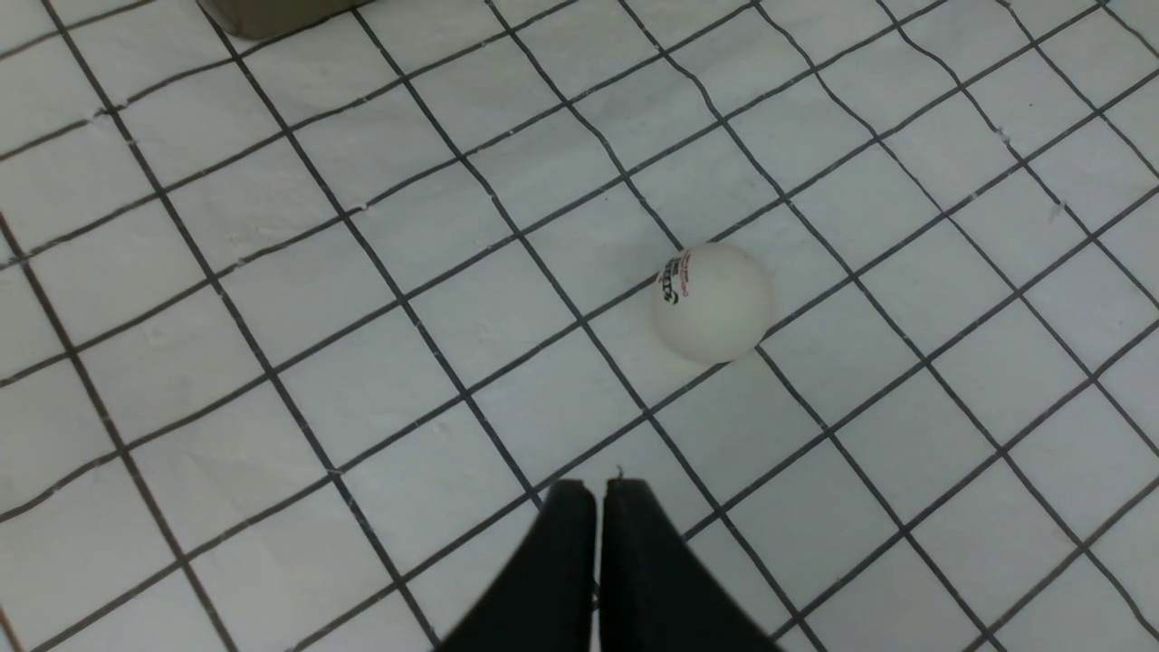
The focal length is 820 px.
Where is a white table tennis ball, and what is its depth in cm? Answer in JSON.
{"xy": [713, 283], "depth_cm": 25.5}
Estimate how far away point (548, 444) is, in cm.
27.0
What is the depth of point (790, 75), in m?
0.34
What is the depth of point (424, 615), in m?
0.25
